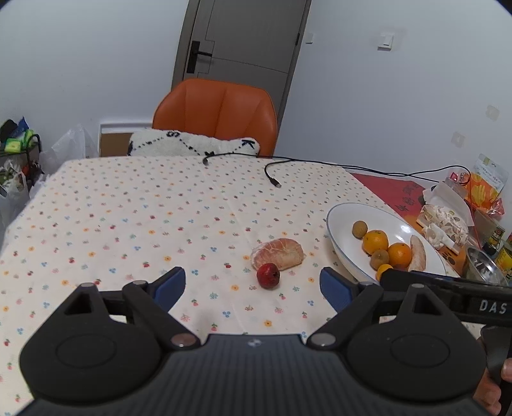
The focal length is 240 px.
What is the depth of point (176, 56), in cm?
128.0
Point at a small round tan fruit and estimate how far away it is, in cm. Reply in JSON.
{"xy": [379, 257], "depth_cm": 28.2}
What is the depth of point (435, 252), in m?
0.30
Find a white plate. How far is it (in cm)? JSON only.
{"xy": [342, 215], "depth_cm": 35.0}
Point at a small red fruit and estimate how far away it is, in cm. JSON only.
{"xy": [267, 275], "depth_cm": 23.4}
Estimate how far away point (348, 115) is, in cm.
120.2
